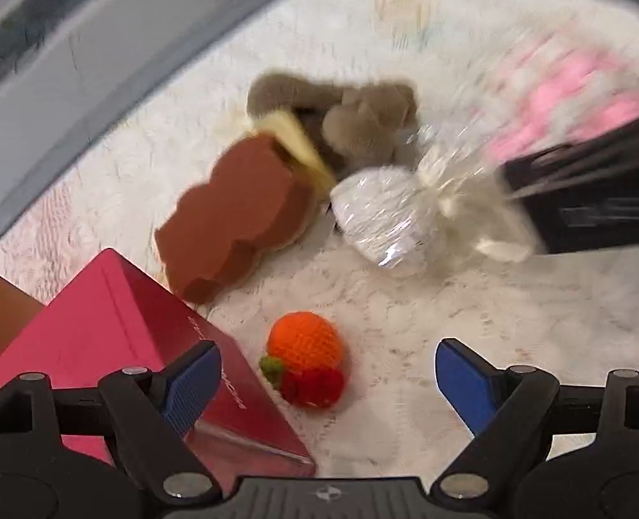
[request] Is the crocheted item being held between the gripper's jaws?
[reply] No, it is resting on the surface beyond the jaws.
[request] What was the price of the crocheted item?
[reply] The photo cannot show that.
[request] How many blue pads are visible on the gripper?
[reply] There are two blue pads visible on the gripper.
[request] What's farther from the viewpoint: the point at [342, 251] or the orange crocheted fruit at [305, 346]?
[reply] point at [342, 251]
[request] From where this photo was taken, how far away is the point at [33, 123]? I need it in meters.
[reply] 1.399
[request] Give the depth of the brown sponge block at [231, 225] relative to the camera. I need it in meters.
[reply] 0.292
